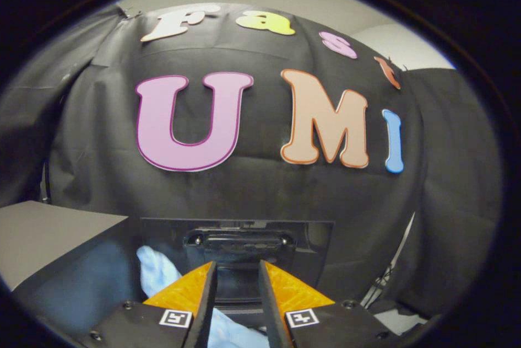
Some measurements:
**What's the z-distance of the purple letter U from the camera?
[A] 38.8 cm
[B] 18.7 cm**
A

